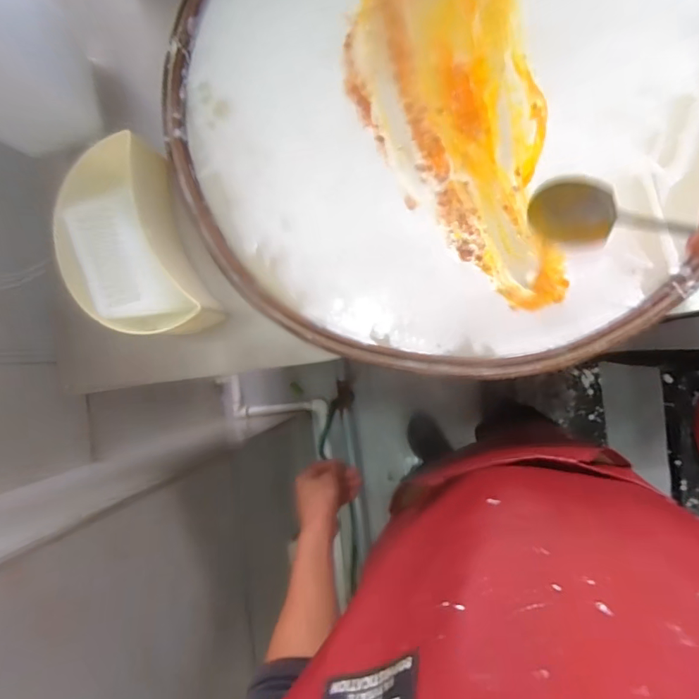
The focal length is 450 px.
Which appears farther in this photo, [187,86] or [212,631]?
[212,631]

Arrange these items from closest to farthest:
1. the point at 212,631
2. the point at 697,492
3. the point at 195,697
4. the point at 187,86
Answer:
the point at 187,86 < the point at 195,697 < the point at 212,631 < the point at 697,492

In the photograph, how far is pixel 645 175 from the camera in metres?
0.454

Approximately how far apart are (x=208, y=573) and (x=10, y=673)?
33.0cm

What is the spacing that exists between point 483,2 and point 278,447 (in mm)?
1136

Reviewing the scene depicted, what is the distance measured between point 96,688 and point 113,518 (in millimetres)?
161

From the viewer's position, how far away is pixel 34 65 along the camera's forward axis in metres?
0.524

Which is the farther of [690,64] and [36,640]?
[690,64]

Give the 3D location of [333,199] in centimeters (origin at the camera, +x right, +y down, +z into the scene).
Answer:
(-1.8, -17.0, 51.5)

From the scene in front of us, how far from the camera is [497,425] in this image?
1.274 meters

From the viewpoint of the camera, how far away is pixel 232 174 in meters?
0.525

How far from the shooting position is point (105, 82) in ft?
2.047

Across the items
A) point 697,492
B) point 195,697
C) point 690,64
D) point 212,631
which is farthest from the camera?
point 697,492

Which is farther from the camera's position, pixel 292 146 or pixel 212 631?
pixel 212 631

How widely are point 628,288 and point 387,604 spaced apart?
372 mm

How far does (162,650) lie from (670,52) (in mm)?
865

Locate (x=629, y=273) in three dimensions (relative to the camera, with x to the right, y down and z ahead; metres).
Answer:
(0.275, -0.075, 0.445)

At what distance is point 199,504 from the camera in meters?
0.687

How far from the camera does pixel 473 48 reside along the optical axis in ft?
1.635

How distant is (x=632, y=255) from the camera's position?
17.54 inches

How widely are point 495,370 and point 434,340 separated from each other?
0.078m

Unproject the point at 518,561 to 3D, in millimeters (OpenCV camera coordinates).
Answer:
(102, 127, 273)

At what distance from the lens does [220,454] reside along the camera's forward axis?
788mm
